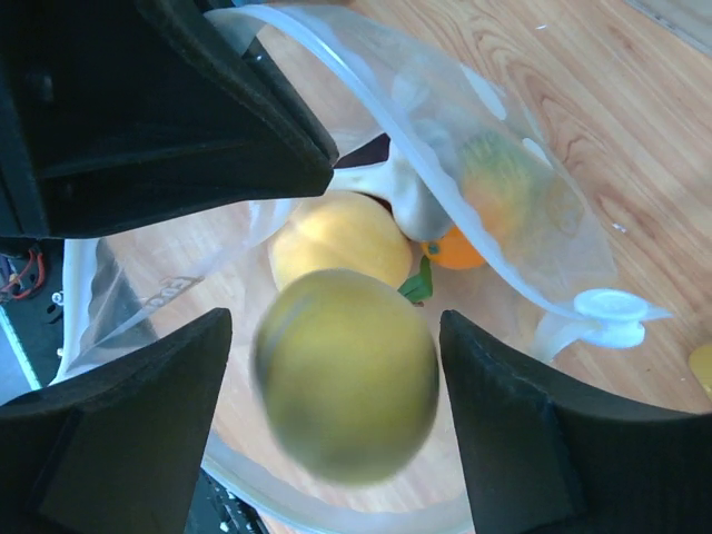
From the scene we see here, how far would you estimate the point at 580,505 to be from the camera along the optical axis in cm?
6.3

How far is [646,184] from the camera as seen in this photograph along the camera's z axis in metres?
0.301

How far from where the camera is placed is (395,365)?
12.7cm

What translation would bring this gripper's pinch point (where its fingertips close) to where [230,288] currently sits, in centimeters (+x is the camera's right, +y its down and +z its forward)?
(-9.8, 0.2, 22.3)

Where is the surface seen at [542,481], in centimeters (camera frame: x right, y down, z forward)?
(3.1, 3.6, 7.1)

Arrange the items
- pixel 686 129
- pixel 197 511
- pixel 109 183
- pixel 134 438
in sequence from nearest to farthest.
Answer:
pixel 134 438
pixel 109 183
pixel 686 129
pixel 197 511

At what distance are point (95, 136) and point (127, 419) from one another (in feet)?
0.196

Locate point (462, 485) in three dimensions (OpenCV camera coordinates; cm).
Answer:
(7.9, 16.0, 31.0)

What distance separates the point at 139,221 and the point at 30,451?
6.6 centimetres

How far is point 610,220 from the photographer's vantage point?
305mm

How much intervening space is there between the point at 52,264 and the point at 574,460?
48.2cm

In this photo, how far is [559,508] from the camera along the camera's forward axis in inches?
2.68

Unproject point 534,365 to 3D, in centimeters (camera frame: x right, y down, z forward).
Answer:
(4.0, 2.3, 9.6)

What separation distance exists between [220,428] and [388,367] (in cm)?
28.6

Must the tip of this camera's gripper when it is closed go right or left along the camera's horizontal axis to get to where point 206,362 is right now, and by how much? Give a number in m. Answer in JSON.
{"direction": "left", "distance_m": 0.036}

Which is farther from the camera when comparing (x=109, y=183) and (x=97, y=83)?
(x=109, y=183)

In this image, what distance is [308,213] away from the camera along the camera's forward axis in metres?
0.236

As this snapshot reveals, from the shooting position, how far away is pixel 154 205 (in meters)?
0.113

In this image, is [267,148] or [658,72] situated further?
[658,72]

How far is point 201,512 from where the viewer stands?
0.355 meters

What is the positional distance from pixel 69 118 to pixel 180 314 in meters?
0.316

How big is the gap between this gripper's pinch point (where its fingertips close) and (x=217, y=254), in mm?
257

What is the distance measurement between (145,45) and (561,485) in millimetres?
105

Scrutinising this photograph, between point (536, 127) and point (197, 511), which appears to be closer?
point (536, 127)

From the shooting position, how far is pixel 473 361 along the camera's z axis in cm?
11.0

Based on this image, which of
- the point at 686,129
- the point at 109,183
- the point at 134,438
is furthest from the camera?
the point at 686,129

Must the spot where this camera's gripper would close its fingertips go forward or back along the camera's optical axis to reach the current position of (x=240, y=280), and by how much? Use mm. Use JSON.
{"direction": "forward", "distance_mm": 221}
